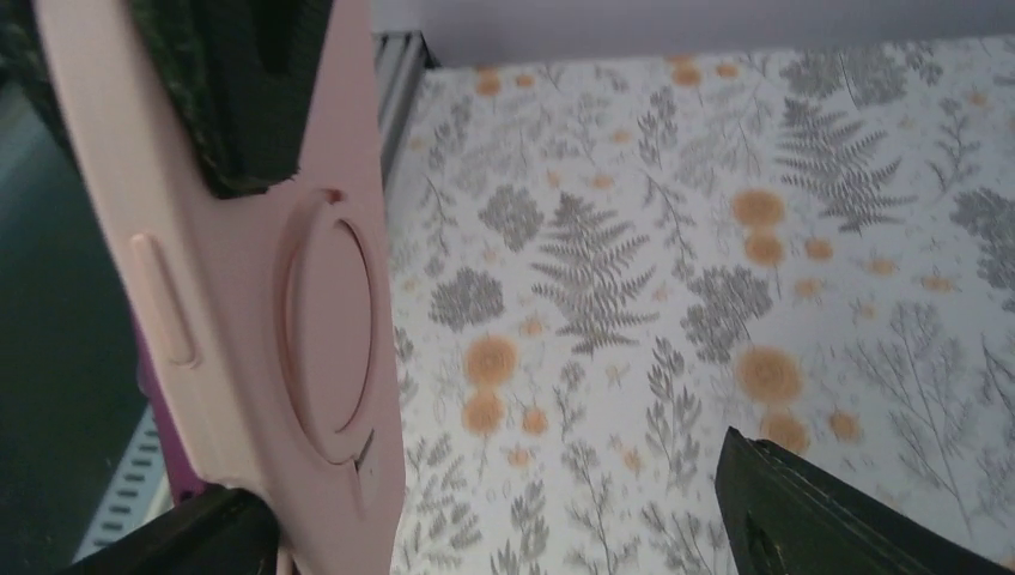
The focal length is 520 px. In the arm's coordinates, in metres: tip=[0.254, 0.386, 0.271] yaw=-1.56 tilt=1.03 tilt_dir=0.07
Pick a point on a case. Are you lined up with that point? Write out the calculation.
Case: at (263, 301)
Where the gripper would land if it went straight down: below the image
Gap right in the image ≈ -0.034 m
Gap up in the image ≈ 0.015 m
Image right, in the arm's axes = (cos(yaw), sin(yaw)) = (cos(-1.56), sin(-1.56)) = (0.011, -1.000)
Image up, in the arm's axes = (-sin(yaw), cos(yaw)) = (1.000, 0.011)
Move = gap right × image right + gap up × image up = -0.034 × (0.011, -1.000) + 0.015 × (1.000, 0.011) = (0.015, 0.034) m
Goal = tip + move = (0.254, 0.386) + (0.015, 0.034) = (0.269, 0.420) m
Distance to move = √(0.015² + 0.034²) = 0.037 m
Lined up (within 0.02 m)? 0.037 ≥ 0.02, so no
